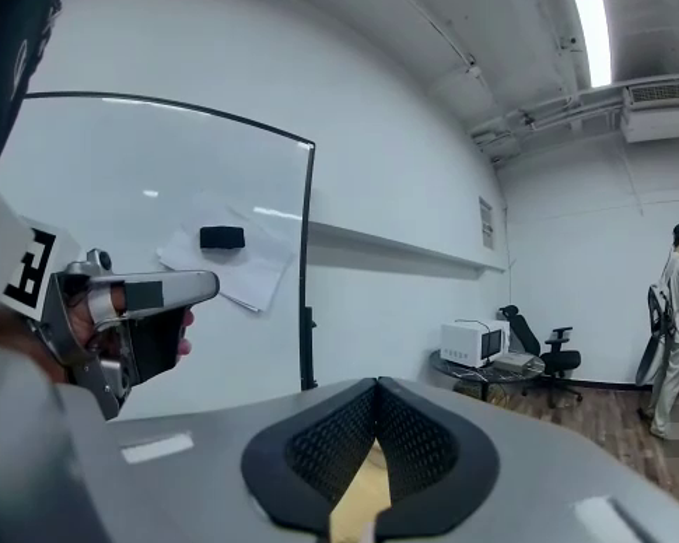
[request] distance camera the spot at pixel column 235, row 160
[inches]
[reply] ~22.9in.
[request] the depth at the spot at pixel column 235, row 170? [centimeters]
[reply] ~58.0cm.
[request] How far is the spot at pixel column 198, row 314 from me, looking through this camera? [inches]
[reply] ~19.8in.
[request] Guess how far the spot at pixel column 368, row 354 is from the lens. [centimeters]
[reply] ~115.5cm.
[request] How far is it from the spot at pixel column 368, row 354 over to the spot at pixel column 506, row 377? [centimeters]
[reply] ~78.6cm.
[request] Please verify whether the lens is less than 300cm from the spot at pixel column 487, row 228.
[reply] Yep.
